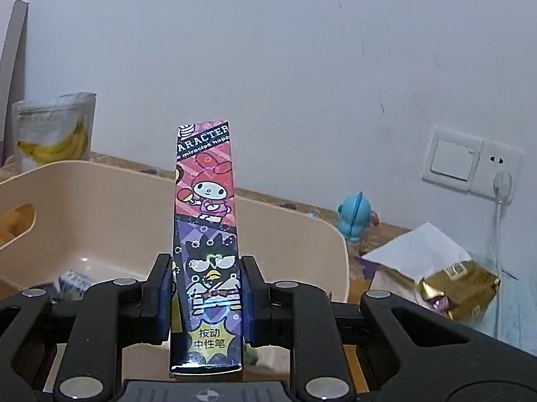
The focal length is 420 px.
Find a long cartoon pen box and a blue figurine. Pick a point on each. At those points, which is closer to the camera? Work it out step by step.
Long cartoon pen box: pixel (205, 315), depth ≈ 11.5 cm
Blue figurine: pixel (355, 215), depth ≈ 56.4 cm
Comparison: 11.5 < 56.4
Answer: long cartoon pen box
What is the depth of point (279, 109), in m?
0.665
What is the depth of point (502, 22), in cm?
49.6
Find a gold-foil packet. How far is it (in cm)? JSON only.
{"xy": [460, 290], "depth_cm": 36.2}
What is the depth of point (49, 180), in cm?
41.2
